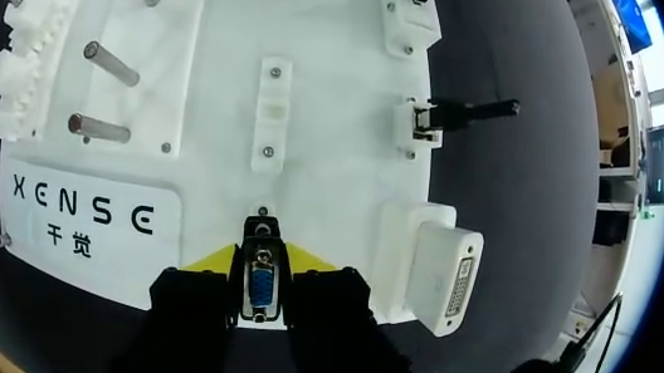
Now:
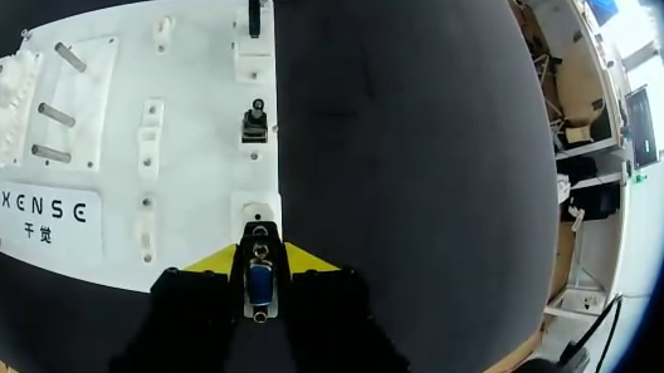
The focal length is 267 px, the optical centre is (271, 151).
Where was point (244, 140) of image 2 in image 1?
[415, 134]
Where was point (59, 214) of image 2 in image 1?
[106, 218]
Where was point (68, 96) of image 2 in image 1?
[127, 41]
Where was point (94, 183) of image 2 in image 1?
[171, 177]
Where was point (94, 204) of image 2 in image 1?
[170, 208]
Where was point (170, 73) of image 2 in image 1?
[298, 25]
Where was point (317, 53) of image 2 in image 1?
[456, 38]
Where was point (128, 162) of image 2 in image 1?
[232, 149]
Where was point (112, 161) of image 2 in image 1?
[203, 145]
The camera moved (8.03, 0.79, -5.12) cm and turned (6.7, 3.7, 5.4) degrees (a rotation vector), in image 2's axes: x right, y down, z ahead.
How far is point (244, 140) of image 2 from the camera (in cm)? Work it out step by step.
In image 1: (415, 134)
Lens distortion: too large to triangulate
Depth by eye ≈ 17.5 cm
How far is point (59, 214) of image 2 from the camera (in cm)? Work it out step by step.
In image 1: (106, 218)
Lens distortion: too large to triangulate
Depth by eye ≈ 16.4 cm
